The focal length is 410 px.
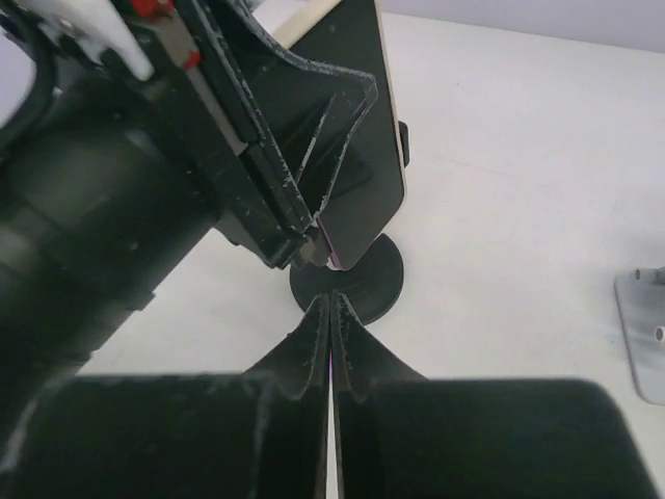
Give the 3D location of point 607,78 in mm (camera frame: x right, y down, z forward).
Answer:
(336, -217, 492)

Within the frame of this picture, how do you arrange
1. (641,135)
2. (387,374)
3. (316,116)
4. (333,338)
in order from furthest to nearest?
(641,135) > (316,116) > (333,338) > (387,374)

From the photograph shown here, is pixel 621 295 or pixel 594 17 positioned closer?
pixel 621 295

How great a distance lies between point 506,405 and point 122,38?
0.105 meters

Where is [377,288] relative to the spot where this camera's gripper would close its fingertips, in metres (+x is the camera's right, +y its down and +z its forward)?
(0.042, 0.014, 0.229)

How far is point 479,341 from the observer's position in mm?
352

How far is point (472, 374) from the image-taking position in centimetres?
33.9

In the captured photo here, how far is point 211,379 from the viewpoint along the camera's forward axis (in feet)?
0.117

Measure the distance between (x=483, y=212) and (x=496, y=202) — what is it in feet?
0.063

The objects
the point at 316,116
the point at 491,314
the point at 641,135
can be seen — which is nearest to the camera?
the point at 316,116

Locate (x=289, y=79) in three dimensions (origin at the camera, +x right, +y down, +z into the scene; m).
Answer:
(-0.015, -0.060, 0.137)

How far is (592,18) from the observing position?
0.510 meters

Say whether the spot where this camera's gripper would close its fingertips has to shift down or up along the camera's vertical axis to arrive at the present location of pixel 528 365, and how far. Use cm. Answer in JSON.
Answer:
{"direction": "down", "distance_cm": 7.5}

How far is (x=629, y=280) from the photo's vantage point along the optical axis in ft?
1.171

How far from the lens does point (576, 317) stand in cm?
35.2

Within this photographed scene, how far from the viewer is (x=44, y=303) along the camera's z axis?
9.6 centimetres

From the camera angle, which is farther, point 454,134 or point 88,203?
point 454,134

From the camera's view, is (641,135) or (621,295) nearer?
(621,295)

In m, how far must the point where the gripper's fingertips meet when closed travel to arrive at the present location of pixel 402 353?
0.226

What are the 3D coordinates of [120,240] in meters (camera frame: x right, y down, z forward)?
(-0.054, -0.004, 0.102)

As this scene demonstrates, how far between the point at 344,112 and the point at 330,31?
0.031 meters

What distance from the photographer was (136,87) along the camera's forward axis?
9.3 centimetres

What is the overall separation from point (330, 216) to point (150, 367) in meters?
0.264

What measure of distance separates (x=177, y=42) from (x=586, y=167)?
0.458 m

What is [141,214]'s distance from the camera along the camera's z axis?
0.104 metres

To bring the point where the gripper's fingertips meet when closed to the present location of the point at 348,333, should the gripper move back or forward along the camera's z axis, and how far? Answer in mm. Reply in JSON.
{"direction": "back", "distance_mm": 46}

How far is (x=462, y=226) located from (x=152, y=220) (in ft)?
1.165
